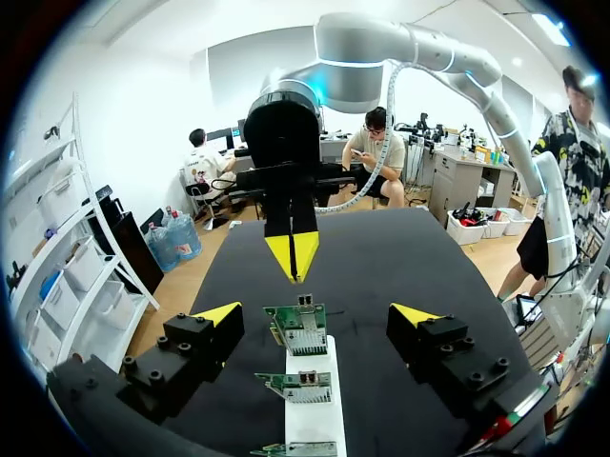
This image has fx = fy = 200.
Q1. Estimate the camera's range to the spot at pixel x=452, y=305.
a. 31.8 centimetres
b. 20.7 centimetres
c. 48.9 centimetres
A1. a

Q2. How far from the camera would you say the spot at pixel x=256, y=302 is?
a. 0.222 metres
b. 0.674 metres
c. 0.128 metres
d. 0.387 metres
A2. d

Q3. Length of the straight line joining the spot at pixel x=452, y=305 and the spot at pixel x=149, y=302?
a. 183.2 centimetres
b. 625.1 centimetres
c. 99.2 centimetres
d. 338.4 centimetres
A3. a

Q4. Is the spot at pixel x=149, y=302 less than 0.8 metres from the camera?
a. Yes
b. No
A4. b

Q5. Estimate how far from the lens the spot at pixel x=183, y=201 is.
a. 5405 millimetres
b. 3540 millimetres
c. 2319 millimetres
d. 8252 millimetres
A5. c

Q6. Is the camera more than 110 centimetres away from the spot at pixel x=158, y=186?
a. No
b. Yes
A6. b

